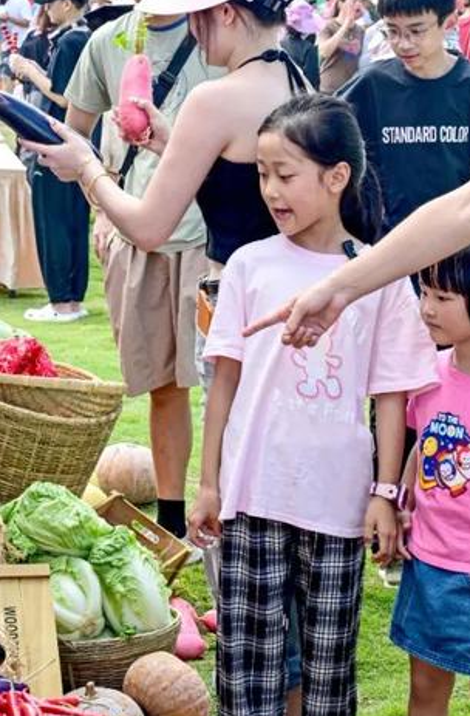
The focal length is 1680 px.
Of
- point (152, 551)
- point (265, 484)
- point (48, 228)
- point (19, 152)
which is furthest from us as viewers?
point (19, 152)

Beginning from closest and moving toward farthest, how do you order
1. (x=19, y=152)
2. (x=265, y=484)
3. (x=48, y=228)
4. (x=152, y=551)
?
1. (x=265, y=484)
2. (x=152, y=551)
3. (x=48, y=228)
4. (x=19, y=152)

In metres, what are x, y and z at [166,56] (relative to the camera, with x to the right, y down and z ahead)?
(-0.25, -1.09, 6.02)

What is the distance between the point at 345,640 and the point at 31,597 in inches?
33.4

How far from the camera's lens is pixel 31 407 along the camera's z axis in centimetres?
580

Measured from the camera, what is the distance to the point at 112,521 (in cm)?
589

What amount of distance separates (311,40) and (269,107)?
896cm

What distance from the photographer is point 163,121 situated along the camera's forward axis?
5386 millimetres

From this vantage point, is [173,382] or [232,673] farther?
[173,382]

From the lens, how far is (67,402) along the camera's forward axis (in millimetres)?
5802

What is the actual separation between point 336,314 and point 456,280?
1.98 feet

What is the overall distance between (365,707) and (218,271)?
145 cm

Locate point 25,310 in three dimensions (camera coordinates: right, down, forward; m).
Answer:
(-1.51, -0.35, 12.06)

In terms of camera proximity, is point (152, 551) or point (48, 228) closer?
point (152, 551)

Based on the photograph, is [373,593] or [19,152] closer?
[373,593]

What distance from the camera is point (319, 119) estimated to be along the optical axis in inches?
162

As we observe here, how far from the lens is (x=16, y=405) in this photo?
579 centimetres

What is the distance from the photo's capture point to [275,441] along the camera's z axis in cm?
426

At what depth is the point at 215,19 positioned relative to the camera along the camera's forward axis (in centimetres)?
452

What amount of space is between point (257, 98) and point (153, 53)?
5.49ft

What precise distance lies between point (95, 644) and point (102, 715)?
1.23 meters

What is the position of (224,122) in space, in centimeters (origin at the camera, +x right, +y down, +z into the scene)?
(-3, -62, 444)

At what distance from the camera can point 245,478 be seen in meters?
4.29
